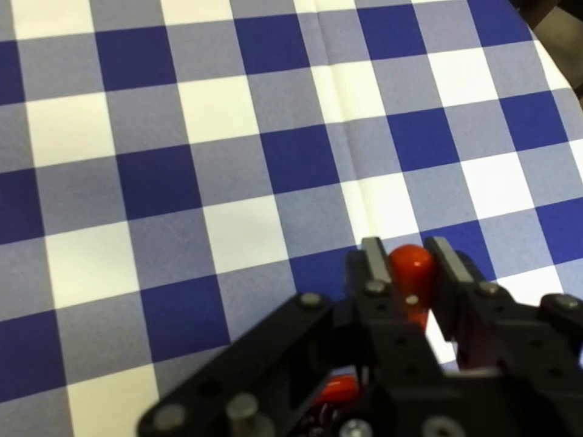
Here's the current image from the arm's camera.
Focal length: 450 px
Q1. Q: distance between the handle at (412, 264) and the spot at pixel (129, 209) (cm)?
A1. The distance is about 18.4 cm.

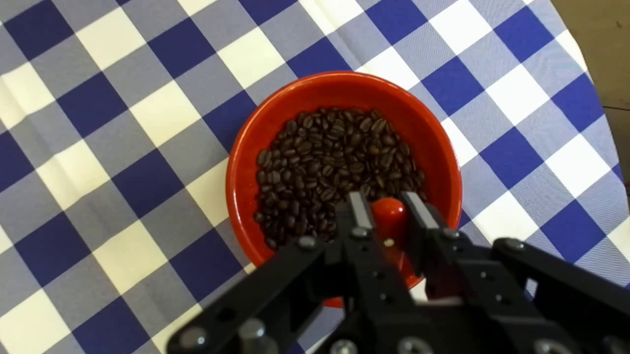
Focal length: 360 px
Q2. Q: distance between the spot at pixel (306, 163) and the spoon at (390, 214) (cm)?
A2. The distance is about 15.2 cm.

